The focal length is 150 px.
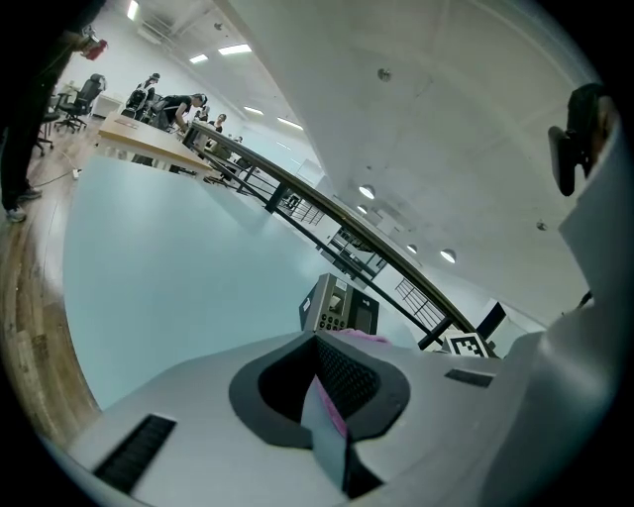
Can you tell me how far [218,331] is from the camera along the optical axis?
0.153 meters

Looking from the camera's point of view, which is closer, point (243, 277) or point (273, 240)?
point (243, 277)

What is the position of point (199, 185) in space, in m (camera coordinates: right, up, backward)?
(-0.459, 0.269, -0.467)

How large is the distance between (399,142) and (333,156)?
6.290ft

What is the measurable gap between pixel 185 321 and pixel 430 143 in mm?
3861

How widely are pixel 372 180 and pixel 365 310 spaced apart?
5.304 m

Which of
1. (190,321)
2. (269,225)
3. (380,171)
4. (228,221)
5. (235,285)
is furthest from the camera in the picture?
(380,171)

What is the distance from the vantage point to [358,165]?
440.9 centimetres

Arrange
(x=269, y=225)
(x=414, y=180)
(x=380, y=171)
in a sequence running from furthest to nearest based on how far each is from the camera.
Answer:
1. (x=380, y=171)
2. (x=414, y=180)
3. (x=269, y=225)

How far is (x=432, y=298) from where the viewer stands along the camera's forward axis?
2.503 feet

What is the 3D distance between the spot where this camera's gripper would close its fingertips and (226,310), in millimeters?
158

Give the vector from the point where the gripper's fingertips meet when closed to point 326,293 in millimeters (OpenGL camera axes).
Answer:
(7, -12, -132)

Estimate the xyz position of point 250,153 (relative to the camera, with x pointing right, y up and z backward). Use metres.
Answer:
(-0.504, 0.755, -0.948)

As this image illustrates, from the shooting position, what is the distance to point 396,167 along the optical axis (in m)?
3.386

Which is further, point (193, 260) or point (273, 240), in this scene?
point (273, 240)

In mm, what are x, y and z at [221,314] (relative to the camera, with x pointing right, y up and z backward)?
(-130, -82, -175)

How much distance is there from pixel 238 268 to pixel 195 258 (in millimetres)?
82

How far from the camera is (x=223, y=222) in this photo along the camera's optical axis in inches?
15.19

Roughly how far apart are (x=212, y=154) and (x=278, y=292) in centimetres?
254.2

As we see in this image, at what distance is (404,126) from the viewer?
2220 mm

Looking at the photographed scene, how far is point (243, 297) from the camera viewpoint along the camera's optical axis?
22.6 centimetres

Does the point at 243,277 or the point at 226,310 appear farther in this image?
the point at 243,277

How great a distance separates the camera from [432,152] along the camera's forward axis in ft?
7.432

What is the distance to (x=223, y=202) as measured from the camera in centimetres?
50.2

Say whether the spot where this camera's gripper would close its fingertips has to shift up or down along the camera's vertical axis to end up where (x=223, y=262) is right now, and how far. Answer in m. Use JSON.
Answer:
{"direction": "up", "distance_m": 0.037}

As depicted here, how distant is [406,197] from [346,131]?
103.48 inches

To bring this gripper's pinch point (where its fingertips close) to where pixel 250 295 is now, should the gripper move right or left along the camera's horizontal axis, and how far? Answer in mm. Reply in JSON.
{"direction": "left", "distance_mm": 124}
